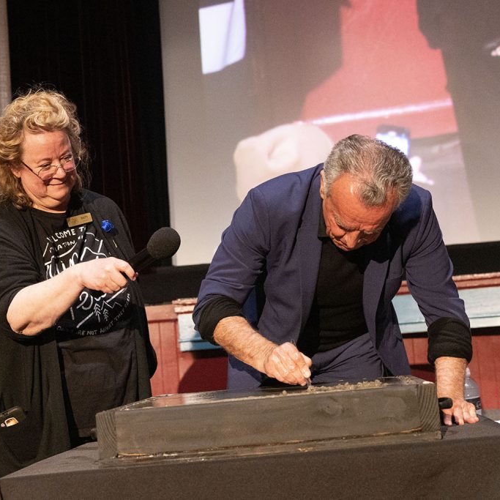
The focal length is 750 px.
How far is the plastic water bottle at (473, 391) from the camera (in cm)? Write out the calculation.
Opposite edges: (469, 367), (476, 413)
True size ~ 25.2 cm
Apparent size = sqrt((476 - 469)**2 + (413 - 367)**2) = 47 px
Depth = focal length * true size / apparent size = 750 * 25.2 / 47 = 402.1 cm
